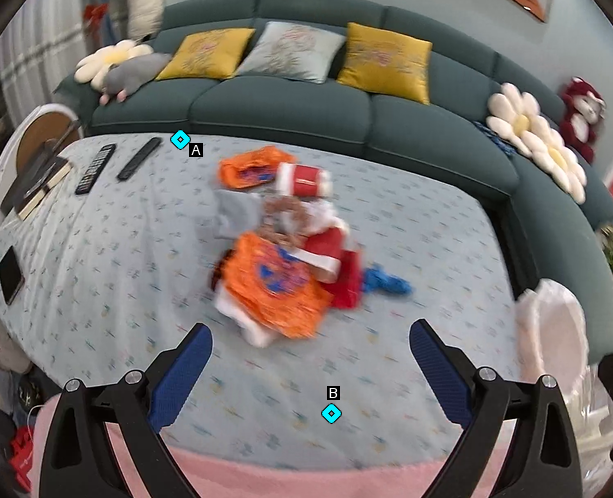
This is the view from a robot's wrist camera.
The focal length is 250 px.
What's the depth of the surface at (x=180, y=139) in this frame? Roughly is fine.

51 centimeters

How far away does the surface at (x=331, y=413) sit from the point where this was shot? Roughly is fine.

23 centimeters

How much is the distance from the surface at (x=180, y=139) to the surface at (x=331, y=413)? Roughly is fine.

62 centimeters

